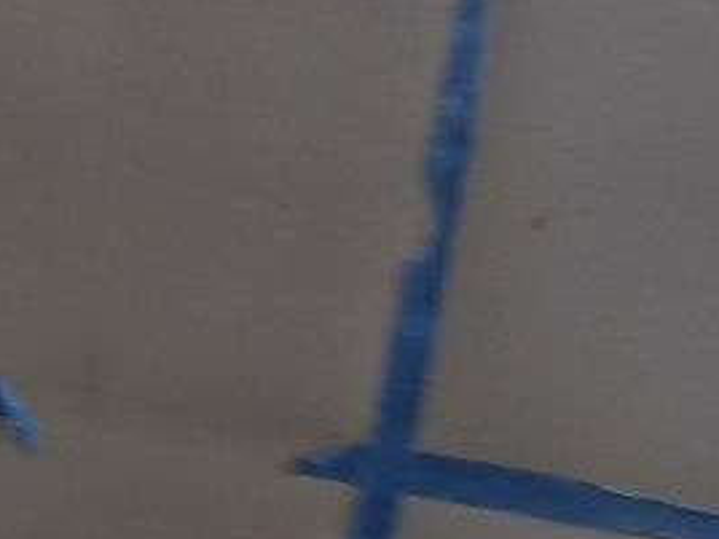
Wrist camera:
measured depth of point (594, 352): 27 cm.
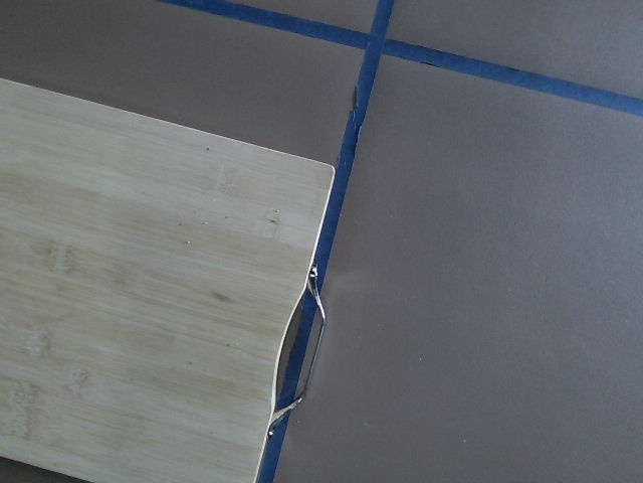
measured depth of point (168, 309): 30 cm.
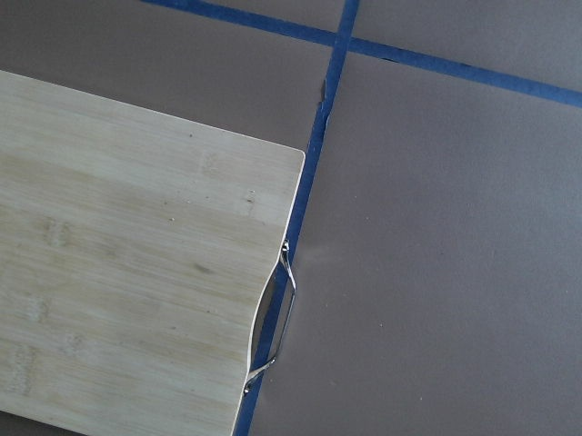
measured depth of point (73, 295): 31 cm.
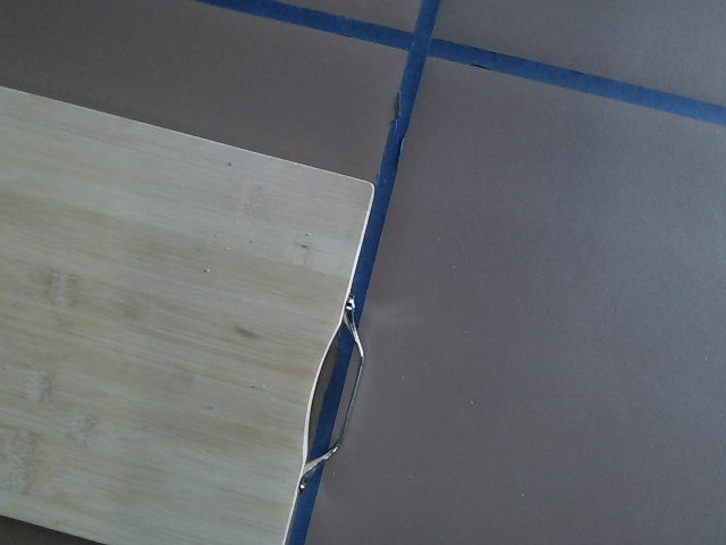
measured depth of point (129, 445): 30 cm.
